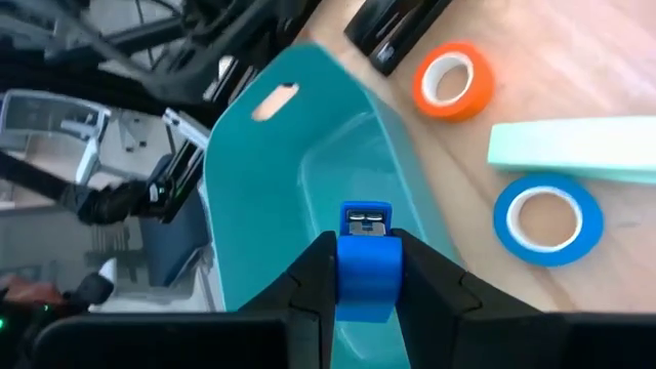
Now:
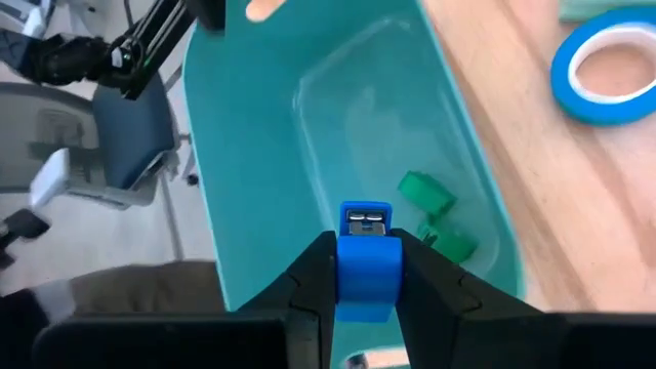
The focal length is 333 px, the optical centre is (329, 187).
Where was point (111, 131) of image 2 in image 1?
[153, 232]
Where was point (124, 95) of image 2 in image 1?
[161, 221]
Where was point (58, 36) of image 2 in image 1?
[109, 185]
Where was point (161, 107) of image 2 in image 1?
[196, 207]
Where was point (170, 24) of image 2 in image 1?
[195, 162]
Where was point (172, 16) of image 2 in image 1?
[196, 157]
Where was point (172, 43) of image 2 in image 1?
[199, 174]
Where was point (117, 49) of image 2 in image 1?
[153, 185]
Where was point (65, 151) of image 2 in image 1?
[114, 259]
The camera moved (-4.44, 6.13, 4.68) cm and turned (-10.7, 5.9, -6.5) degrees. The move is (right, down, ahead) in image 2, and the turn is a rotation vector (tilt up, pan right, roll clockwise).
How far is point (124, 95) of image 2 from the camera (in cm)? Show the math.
Same point in image 1: (161, 221)
Lens distortion: small
Corrected for the turn = (161, 221) rotated by (10.7, -5.9, 6.5) degrees = (115, 136)
Shift in y = 136 − 95 = 41 px
Pixels from centre = 136 − 187 = -51 px
Depth = (focal length × move down − pixels from centre × move ahead) ÷ shift = (333 × 6.13 − (-51) × 4.68) ÷ 41 = (2041.29 − (-238.68)) ÷ 41 = 2279.97 ÷ 41 = 55.6 cm
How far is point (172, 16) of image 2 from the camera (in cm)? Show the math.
Same point in image 1: (196, 157)
Lens distortion: small
Corrected for the turn = (196, 157) rotated by (10.7, -5.9, 6.5) degrees = (156, 71)
Shift in y = 71 − 16 = 55 px
Pixels from centre = 71 − 187 = -116 px
Depth = (focal length × move down − pixels from centre × move ahead) ÷ shift = (333 × 6.13 − (-116) × 4.68) ÷ 55 = (2041.29 − (-542.88)) ÷ 55 = 2584.17 ÷ 55 = 47.0 cm
